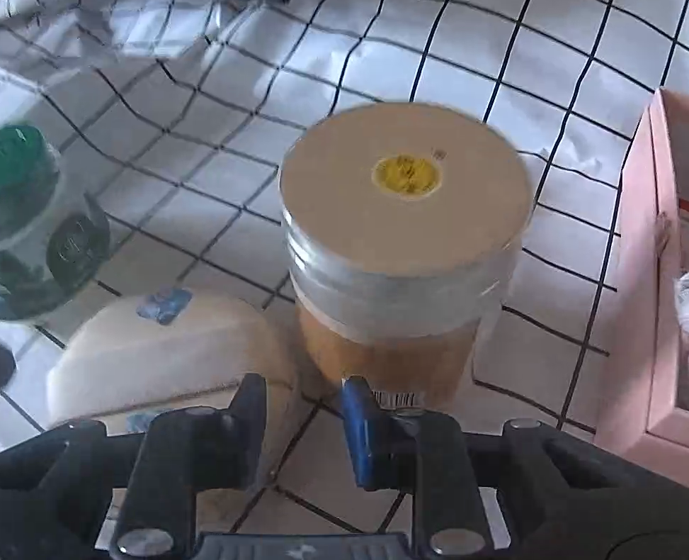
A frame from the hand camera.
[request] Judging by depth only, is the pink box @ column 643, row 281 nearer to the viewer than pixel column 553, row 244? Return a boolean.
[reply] true
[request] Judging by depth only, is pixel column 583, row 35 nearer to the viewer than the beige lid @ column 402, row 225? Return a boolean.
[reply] false
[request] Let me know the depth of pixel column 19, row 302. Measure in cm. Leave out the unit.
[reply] 20.5
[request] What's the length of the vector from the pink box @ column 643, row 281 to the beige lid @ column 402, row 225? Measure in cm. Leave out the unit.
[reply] 12.6
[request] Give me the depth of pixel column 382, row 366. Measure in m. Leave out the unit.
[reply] 0.166
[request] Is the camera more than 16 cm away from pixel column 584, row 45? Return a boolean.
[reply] true
